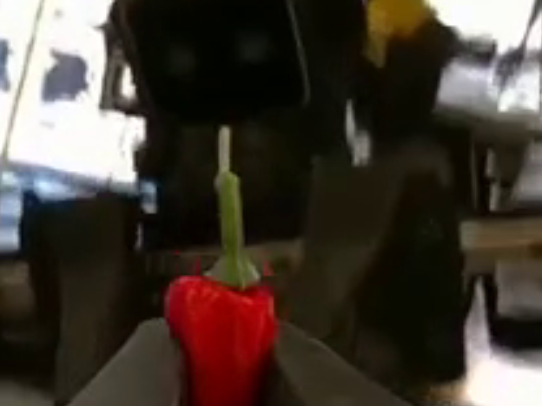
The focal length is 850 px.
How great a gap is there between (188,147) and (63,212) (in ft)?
0.12

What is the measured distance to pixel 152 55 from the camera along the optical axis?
0.667 ft

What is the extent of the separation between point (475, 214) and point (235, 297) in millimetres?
124

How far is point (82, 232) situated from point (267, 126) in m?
0.06

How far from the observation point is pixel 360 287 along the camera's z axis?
0.18m

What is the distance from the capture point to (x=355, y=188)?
19.3 centimetres

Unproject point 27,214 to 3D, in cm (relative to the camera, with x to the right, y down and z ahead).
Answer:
(-6.8, 0.3, 22.7)

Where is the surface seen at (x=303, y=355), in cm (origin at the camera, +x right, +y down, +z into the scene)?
(0.3, 1.7, 9.4)

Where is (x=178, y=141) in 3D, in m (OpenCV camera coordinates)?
(-0.025, -0.016, 0.220)

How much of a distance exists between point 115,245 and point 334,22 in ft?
0.27

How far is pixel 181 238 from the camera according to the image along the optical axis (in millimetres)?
216

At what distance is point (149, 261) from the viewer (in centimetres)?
20.3

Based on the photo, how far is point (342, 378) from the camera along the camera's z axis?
0.09 meters

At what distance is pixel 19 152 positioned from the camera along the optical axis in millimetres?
3045

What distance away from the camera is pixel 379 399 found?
0.08 metres

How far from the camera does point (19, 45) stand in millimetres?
2946
